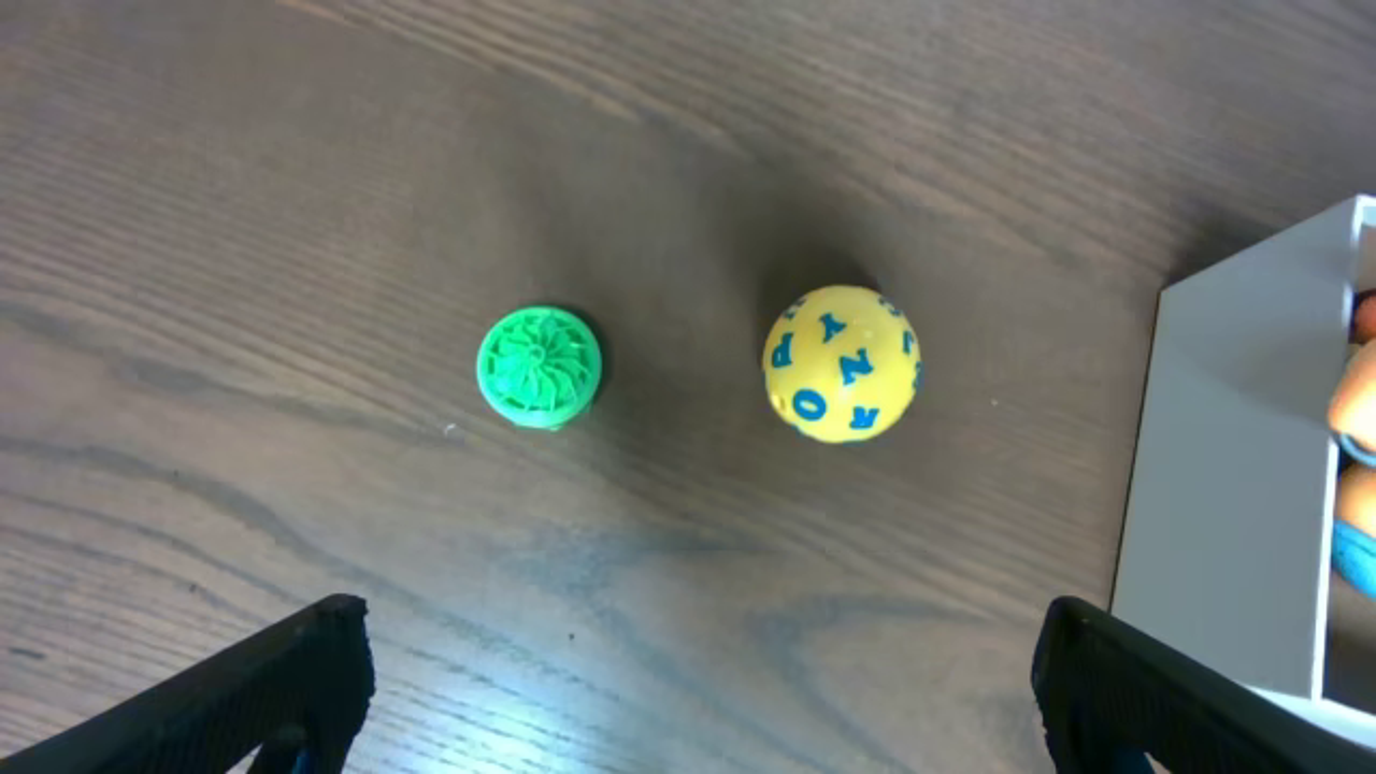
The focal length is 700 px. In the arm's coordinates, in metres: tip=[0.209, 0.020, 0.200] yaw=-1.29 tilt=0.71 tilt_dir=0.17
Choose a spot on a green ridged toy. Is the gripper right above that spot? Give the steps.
Green ridged toy: at (538, 353)
Going straight down, the gripper lands at: (640, 587)
Gap right in the picture ~ -0.046 m
Gap up in the picture ~ 0.094 m
Picture right, in the arm's axes = (cos(yaw), sin(yaw)) = (cos(-1.29), sin(-1.29)) = (0.277, -0.961)
Picture up, in the arm's axes = (-sin(yaw), cos(yaw)) = (0.961, 0.277)
Move = gap right * picture right + gap up * picture up = -0.046 * (0.277, -0.961) + 0.094 * (0.961, 0.277) = (0.078, 0.070) m
Goal = tip + move = (0.209, 0.020) + (0.078, 0.070) = (0.287, 0.090) m
Length of the move = sqrt(0.078**2 + 0.070**2) = 0.105 m
Lined up (within 0.02 m)? 0.105 >= 0.02, so no
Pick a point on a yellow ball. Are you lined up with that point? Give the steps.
Yellow ball: at (843, 355)
Going straight down, the gripper lands at: (640, 587)
Gap right in the picture ~ 0.073 m
Gap up in the picture ~ 0.086 m
Picture right, in the arm's axes = (cos(yaw), sin(yaw)) = (cos(-1.29), sin(-1.29)) = (0.277, -0.961)
Picture up, in the arm's axes = (-sin(yaw), cos(yaw)) = (0.961, 0.277)
Move = gap right * picture right + gap up * picture up = 0.073 * (0.277, -0.961) + 0.086 * (0.961, 0.277) = (0.103, -0.046) m
Goal = tip + move = (0.209, 0.020) + (0.103, -0.046) = (0.312, -0.026) m
Length of the move = sqrt(0.103**2 + (-0.046)**2) = 0.113 m
Lined up (within 0.02 m)? 0.113 >= 0.02, so no
